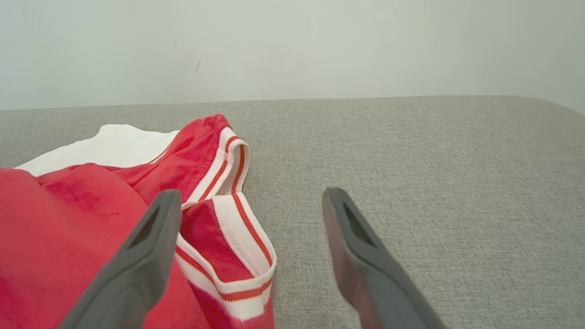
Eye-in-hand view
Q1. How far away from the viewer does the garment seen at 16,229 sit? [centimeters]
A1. 15.6

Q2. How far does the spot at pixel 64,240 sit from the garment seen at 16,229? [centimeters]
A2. 2.4

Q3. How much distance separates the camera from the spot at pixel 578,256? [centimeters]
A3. 22.4

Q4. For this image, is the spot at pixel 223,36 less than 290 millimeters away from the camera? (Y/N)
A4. N

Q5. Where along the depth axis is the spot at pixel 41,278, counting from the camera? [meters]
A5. 0.146

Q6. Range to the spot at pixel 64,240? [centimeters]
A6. 15.7

